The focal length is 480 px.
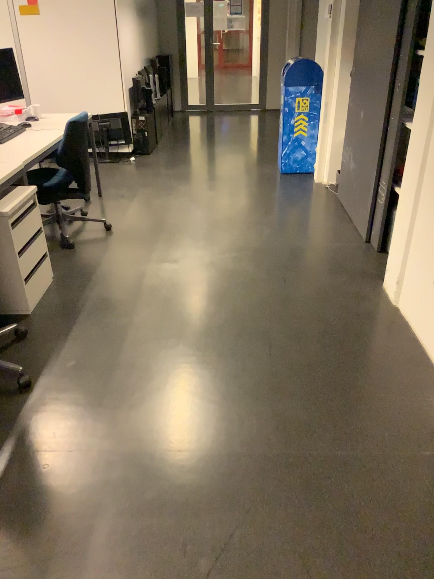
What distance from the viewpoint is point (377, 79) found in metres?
3.23

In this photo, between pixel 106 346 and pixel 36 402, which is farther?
pixel 106 346

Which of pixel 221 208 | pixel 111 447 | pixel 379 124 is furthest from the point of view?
pixel 221 208

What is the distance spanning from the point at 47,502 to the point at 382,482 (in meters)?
1.17

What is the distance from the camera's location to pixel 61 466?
70.0 inches

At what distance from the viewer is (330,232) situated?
368 centimetres

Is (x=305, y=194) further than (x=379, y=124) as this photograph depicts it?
Yes

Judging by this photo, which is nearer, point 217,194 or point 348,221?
point 348,221

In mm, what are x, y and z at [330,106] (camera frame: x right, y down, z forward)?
(1045, -1621, 4410)

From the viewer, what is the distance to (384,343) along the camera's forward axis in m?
2.42

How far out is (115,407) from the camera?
205cm

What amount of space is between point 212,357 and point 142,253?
129 centimetres

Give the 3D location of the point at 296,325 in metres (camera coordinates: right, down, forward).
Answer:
(0.43, 0.23, 2.58)

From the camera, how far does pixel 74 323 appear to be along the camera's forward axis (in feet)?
8.60

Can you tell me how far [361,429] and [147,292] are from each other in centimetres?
151

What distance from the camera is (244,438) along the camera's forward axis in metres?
1.89

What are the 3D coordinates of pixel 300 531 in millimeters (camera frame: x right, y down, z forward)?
(272, 798, 1546)

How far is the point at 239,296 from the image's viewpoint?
2.86 metres

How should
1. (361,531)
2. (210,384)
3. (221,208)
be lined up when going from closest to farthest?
(361,531)
(210,384)
(221,208)

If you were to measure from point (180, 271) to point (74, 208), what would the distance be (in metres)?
1.43

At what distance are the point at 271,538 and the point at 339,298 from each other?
1.58 m

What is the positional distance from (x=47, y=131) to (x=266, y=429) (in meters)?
2.80

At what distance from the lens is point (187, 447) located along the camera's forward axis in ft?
6.07
